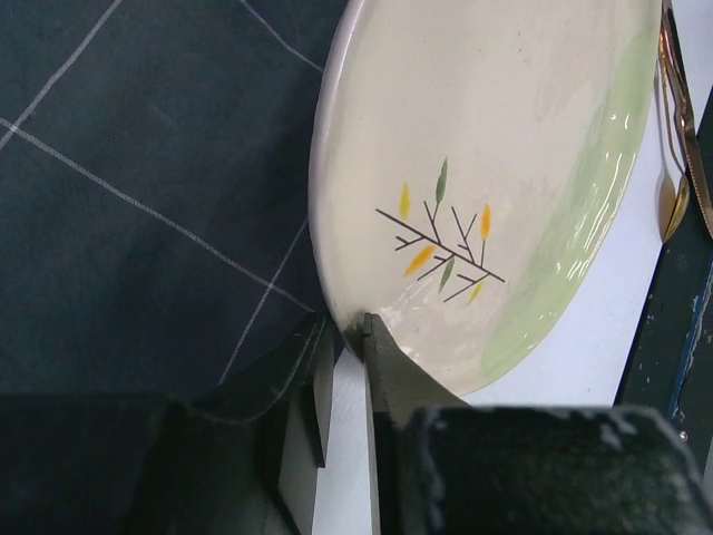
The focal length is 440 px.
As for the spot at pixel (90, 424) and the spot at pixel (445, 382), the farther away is the spot at pixel (445, 382).
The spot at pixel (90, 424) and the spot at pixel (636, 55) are 265mm apart.
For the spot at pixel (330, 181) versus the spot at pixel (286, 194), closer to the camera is the spot at pixel (330, 181).
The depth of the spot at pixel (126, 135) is 146mm.
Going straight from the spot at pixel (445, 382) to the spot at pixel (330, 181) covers 118mm.
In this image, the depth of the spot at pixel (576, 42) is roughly 184mm.
